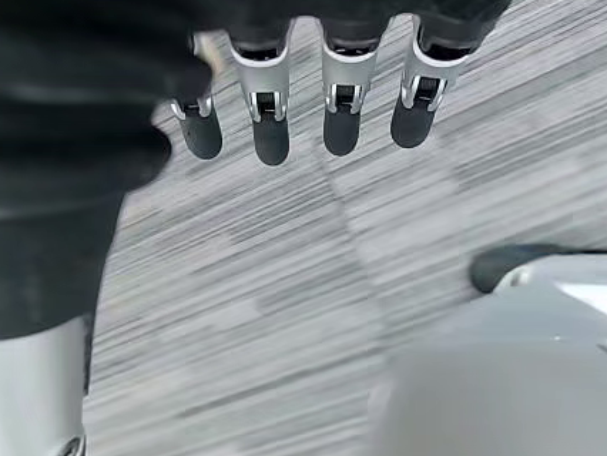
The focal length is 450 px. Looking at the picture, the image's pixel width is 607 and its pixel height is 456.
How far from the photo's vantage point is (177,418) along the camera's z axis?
0.669m

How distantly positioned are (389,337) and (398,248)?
0.119m

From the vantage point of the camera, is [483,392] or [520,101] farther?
[520,101]

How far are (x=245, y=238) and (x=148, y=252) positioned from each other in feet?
0.550

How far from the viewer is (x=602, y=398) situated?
150mm

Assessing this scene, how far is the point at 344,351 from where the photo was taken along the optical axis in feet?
2.039

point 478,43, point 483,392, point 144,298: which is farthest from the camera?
point 144,298

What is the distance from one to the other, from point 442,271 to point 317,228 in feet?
0.568

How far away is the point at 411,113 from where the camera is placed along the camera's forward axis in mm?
189

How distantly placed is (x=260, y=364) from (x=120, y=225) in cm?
32.1

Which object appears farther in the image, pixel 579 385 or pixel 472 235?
pixel 472 235

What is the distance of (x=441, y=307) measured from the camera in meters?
0.599

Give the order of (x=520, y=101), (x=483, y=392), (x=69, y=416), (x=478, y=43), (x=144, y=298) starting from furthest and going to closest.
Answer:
(x=144, y=298), (x=520, y=101), (x=483, y=392), (x=478, y=43), (x=69, y=416)

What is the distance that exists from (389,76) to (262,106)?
0.504m

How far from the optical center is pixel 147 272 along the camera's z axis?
2.290ft

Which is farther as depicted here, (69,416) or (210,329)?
(210,329)

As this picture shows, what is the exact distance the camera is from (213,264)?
674 mm

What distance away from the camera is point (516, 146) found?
595 mm

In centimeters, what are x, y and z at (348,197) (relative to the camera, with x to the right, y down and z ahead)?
(6.1, -4.1, 63.5)

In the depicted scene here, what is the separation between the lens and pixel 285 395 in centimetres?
63.5

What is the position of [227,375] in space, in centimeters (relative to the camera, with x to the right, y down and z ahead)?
(-11.5, 22.2, 65.6)

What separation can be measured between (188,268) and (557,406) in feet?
1.942

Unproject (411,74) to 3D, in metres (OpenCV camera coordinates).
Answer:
(0.037, -0.053, 0.165)
